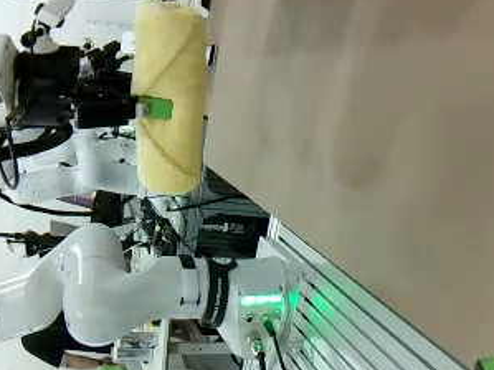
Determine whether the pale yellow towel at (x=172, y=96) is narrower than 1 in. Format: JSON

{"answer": false}

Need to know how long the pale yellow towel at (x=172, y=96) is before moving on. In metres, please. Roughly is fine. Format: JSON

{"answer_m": 0.21}

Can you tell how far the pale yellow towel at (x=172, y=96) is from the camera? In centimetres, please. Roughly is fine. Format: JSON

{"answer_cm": 62}

